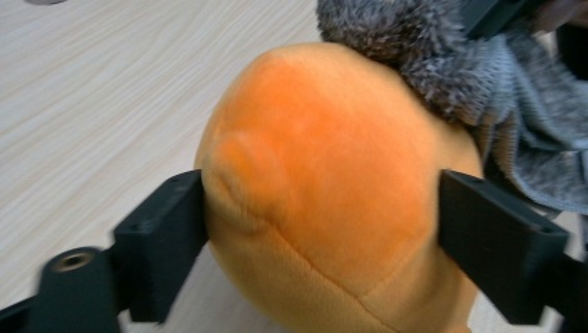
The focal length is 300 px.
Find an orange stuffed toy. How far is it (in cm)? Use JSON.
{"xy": [327, 150], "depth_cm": 8.0}
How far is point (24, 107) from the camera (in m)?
0.223
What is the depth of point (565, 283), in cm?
6.1
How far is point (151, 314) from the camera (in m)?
0.065
